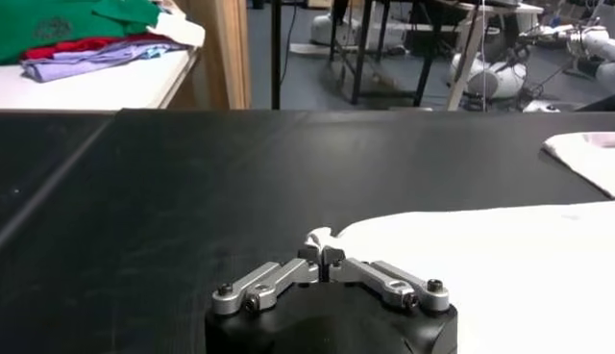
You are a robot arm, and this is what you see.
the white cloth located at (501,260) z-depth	261 millimeters
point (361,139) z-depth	388 millimeters
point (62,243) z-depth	241 millimeters
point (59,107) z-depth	422 millimeters
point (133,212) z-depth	272 millimeters
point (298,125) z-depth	408 millimeters
